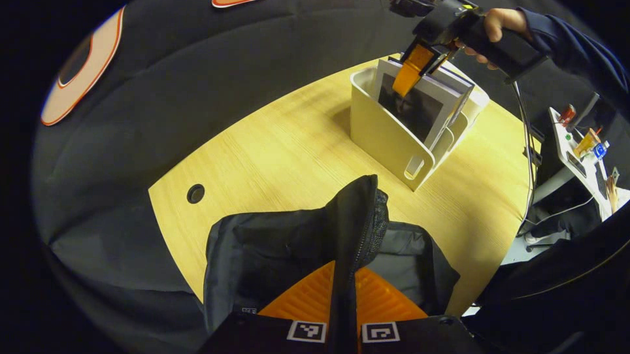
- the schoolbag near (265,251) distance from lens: 35.0 centimetres
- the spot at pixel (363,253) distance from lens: 13.3 centimetres
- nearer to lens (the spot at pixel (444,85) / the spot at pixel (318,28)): The spot at pixel (444,85)
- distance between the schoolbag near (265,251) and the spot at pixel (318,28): 62.0 centimetres
